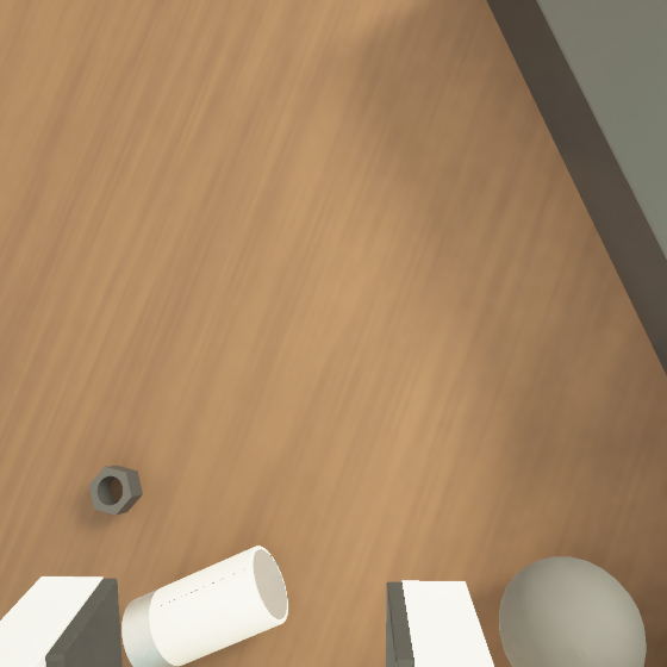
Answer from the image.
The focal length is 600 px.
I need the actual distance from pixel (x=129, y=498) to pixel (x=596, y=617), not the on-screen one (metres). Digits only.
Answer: 0.160
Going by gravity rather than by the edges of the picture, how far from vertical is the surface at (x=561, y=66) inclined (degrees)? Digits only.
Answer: 0
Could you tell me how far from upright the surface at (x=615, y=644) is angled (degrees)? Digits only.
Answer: 64
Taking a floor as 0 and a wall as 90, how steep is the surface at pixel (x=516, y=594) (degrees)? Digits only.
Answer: 69
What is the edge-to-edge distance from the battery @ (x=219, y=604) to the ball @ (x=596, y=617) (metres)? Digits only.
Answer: 0.069
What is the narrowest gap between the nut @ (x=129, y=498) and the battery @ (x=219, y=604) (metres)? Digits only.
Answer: 0.031
